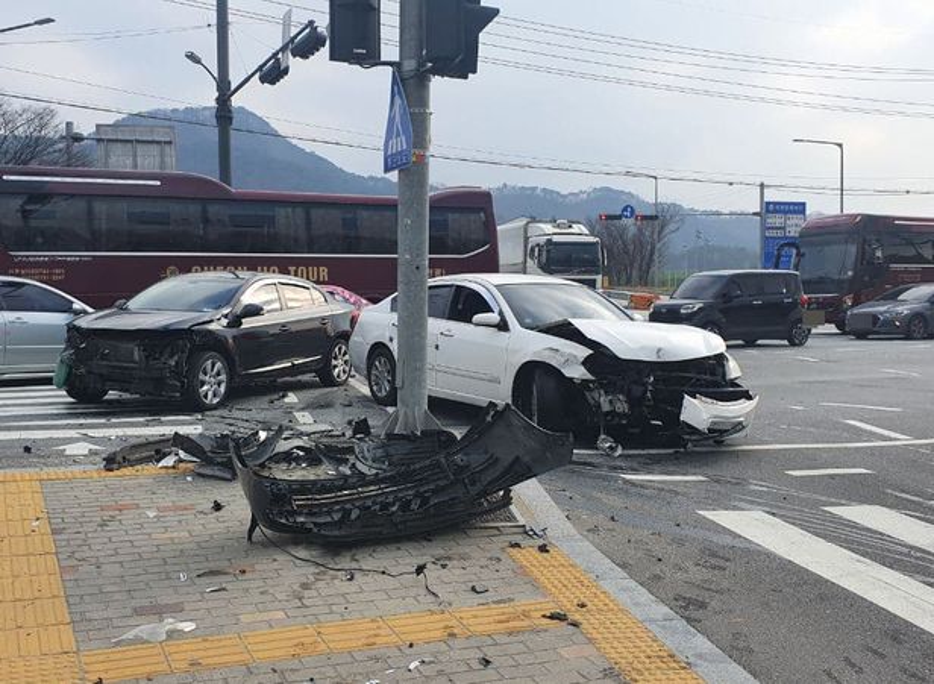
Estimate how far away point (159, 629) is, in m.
4.395
